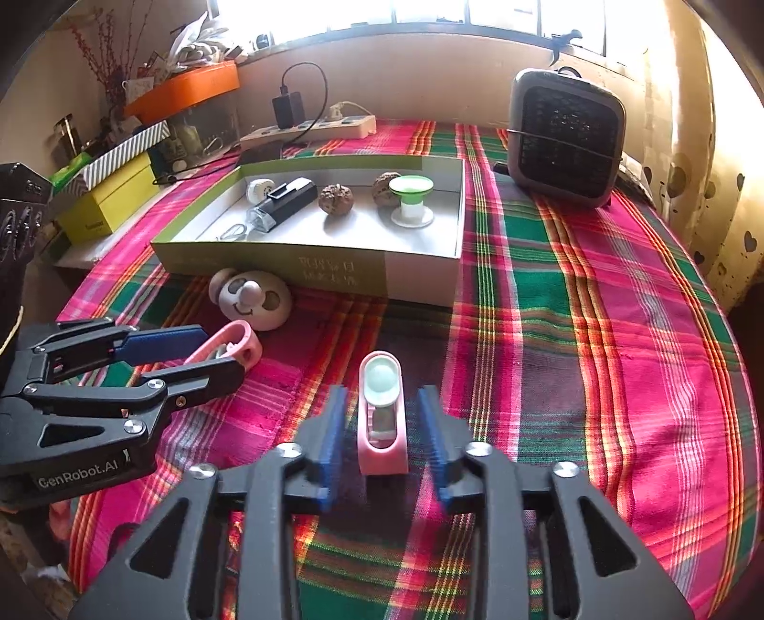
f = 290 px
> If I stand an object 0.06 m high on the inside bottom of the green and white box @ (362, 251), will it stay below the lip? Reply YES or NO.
NO
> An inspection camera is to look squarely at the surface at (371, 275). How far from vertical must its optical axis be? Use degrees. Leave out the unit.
89
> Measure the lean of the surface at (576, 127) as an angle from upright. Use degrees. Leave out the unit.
7
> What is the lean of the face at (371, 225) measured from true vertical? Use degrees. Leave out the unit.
89
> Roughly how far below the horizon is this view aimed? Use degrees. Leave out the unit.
49
